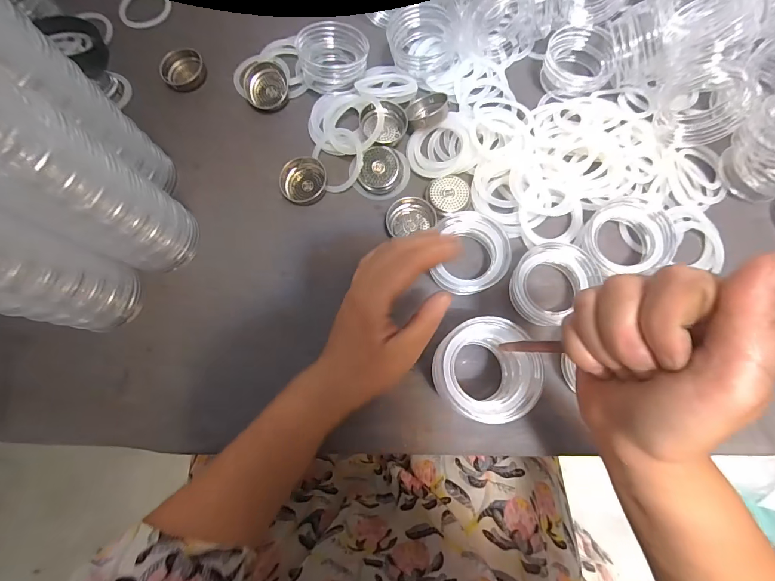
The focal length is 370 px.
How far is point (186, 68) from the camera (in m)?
0.39
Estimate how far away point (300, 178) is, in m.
0.34
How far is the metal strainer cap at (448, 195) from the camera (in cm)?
34.9
